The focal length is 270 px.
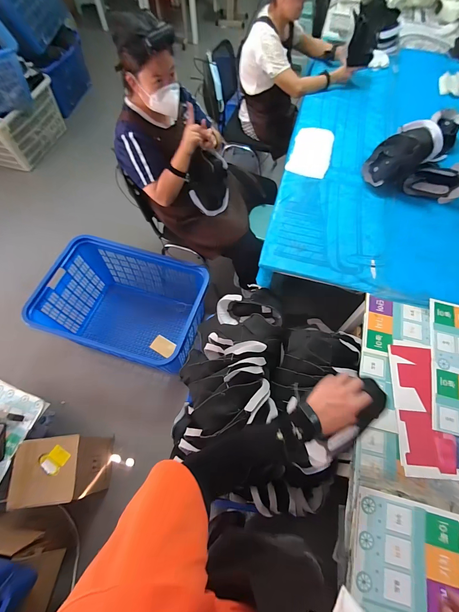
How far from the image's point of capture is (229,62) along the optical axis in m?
1.984

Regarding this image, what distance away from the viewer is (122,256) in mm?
1708

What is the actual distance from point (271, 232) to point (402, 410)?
0.799 metres

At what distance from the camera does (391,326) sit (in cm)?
92.9

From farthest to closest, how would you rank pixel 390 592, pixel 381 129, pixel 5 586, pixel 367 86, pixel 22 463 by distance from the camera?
pixel 367 86 → pixel 381 129 → pixel 22 463 → pixel 5 586 → pixel 390 592

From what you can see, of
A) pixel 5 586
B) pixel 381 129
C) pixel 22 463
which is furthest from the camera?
pixel 381 129

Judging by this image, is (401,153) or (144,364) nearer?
(401,153)

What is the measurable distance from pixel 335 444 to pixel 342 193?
1.096 meters

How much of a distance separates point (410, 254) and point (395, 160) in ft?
1.276

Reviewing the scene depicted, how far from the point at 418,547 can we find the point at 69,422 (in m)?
1.712

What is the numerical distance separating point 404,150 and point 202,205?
0.883 metres

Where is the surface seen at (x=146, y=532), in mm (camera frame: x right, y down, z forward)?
(-71, 196, 215)

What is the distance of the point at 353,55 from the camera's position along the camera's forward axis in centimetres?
155.5

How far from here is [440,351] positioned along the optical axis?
0.873 meters

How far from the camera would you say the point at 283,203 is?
1207 mm

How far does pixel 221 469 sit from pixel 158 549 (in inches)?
32.86

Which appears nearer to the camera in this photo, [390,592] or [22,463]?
[390,592]

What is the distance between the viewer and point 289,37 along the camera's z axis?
5.743 ft

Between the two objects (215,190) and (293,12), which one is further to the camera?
(293,12)

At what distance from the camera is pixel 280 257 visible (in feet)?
3.511

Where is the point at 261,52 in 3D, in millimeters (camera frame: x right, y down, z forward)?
(179, -1363, 1606)

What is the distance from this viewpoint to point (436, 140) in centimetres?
105.3

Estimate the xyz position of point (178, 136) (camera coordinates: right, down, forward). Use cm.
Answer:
(-21.7, -72.6, 126.3)
